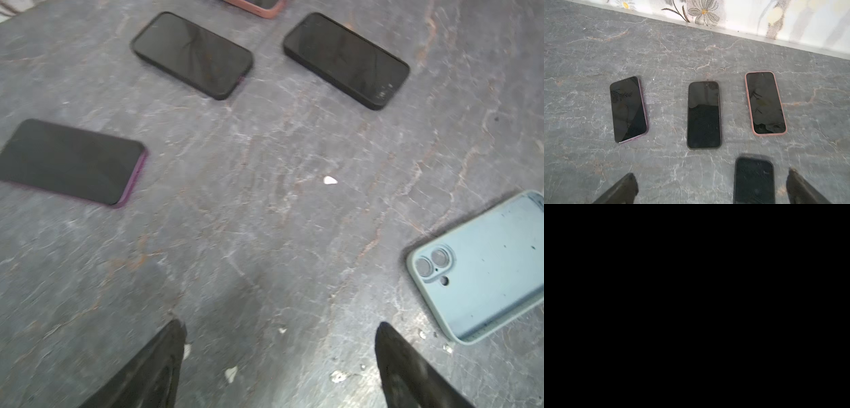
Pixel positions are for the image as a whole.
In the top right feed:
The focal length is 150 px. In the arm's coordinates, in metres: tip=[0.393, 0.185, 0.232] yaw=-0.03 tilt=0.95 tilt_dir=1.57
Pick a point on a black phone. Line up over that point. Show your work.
Black phone: pixel (753, 194)
Where the gripper would land: (713, 181)
Gap right in the image: about 0.072 m
Gap up in the image: about -0.020 m
Image right, in the arm's axes = (cos(yaw), sin(yaw)) = (cos(-0.03), sin(-0.03)) = (1.000, -0.030)
Image up, in the arm's axes = (-sin(yaw), cos(yaw)) = (0.030, 1.000)
Move = gap right * image right + gap up * image up = 0.072 * (1.000, -0.030) + (-0.020) * (0.030, 1.000) = (0.071, -0.022) m
Goal = tip + move = (0.393, 0.185) + (0.071, -0.022) = (0.464, 0.163) m
Distance to move = sqrt(0.071^2 + (-0.022)^2) = 0.074 m
Lined up before moving (within 0.02 m)? 0.074 >= 0.02, so no
